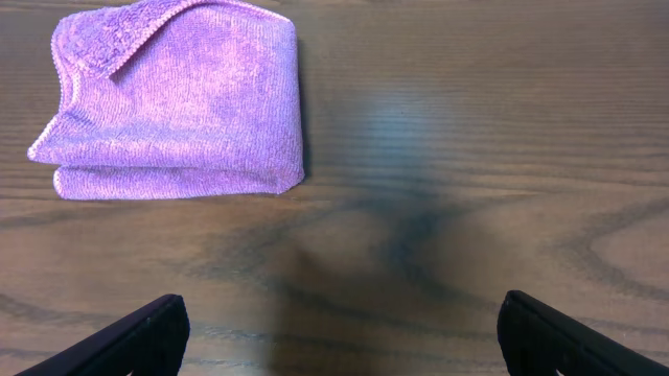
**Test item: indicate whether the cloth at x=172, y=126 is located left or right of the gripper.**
left

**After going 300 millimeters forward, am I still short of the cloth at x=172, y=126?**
no

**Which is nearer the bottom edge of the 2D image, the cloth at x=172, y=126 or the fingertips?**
the fingertips

